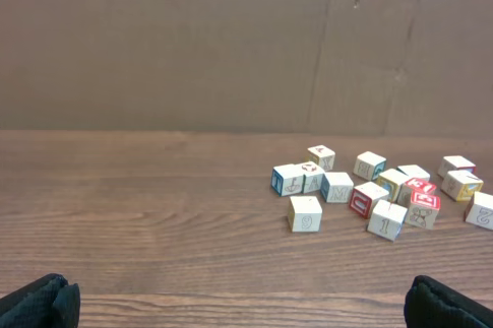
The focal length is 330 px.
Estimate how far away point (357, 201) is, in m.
0.40
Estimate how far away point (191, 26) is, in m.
0.53
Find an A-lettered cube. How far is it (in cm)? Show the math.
Pixel: (486, 207)
Edge pixels: (480, 226), (490, 195)
Size in the image = √((490 - 480)² + (226 - 195)²) = 33 px
Physical size ≈ 3.8 cm
Distance from the camera = focal length · physical size / size in the image = 330 · 3.8 / 33 = 38.0 cm
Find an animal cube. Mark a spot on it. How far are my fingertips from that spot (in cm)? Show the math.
Where the fingertips would meet: pixel (227, 294), depth ≈ 9.5 cm
Animal cube: pixel (305, 210), depth ≈ 36.0 cm
Forward = object depth - fingertip depth = 36.0 - 9.5 = 26.5 cm
Right of the fingertips ≈ 8.2 cm
Down from the fingertips ≈ 0.2 cm
Distance = √(forward² + right² + down²) = √(26.5² + 8.2² + 0.2²) = 27.7 cm
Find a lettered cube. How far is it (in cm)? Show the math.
Pixel: (368, 193)
Edge pixels: (356, 212), (376, 185)
Size in the image = √((376 - 356)² + (212 - 185)²) = 34 px
Physical size ≈ 4.0 cm
Distance from the camera = focal length · physical size / size in the image = 330 · 4.0 / 34 = 38.8 cm
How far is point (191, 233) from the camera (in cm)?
36.9
